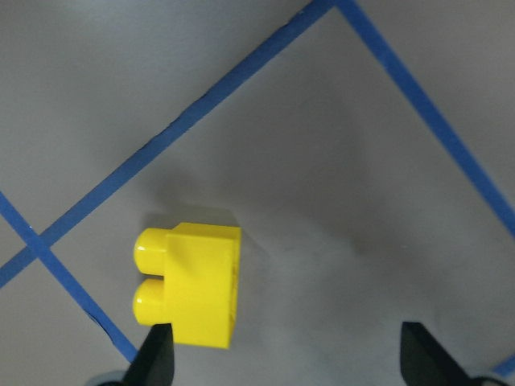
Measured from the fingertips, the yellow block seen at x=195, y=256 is 5.8 centimeters away.
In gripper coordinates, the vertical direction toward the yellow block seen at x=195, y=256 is up.
